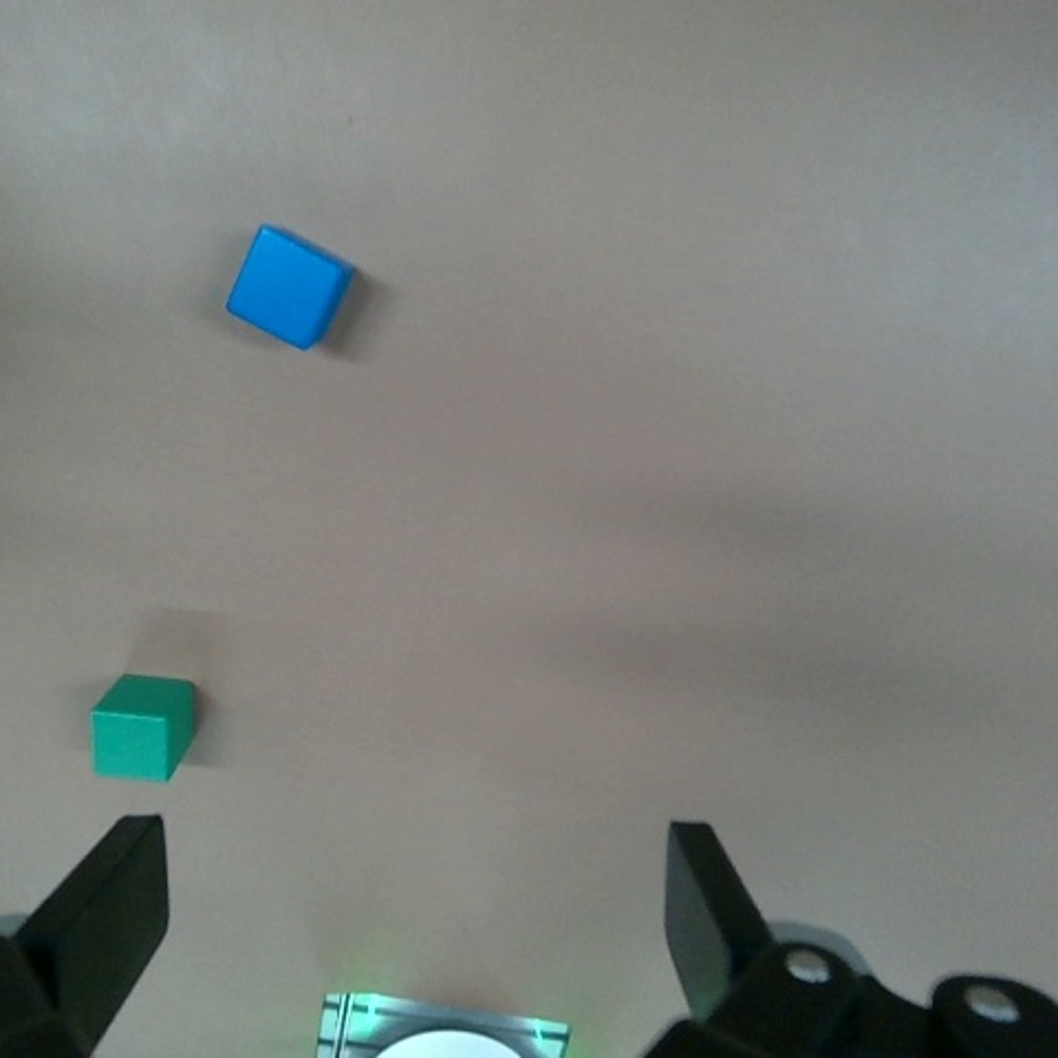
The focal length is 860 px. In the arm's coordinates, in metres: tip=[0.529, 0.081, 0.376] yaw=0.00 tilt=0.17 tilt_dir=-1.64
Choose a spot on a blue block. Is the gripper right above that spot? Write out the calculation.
Blue block: at (292, 285)
Where the gripper would land: (464, 452)
Gap right in the image: about -0.089 m
Gap up in the image: about 0.102 m
Image right, in the arm's axes = (cos(yaw), sin(yaw)) = (cos(0.00), sin(0.00)) = (1.000, 0.000)
Image up, in the arm's axes = (-sin(yaw), cos(yaw)) = (0.000, 1.000)
Move = gap right * image right + gap up * image up = -0.089 * (1.000, 0.000) + 0.102 * (0.000, 1.000) = (-0.089, 0.102) m
Goal = tip + move = (0.529, 0.081) + (-0.089, 0.102) = (0.440, 0.183) m
Length of the move = sqrt((-0.089)^2 + 0.102^2) = 0.135 m
Lined up (within 0.02 m)? 0.135 >= 0.02, so no
